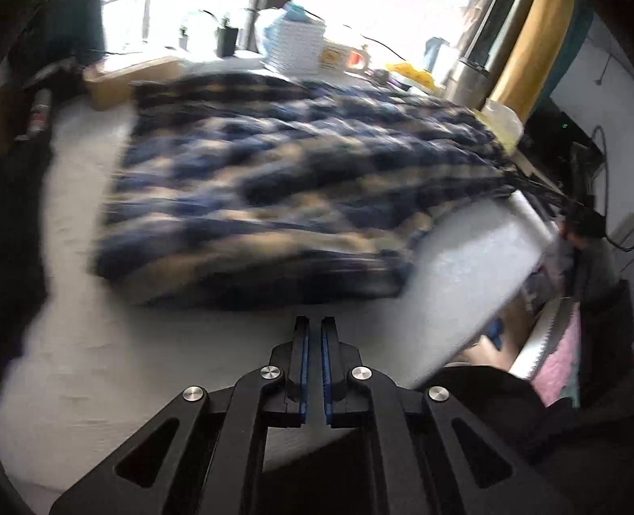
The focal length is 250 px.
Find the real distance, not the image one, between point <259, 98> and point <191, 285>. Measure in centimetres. About 22.0 cm.
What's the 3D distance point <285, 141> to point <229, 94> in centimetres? About 11.8 cm.
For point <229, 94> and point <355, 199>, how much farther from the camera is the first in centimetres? About 5.1 cm.
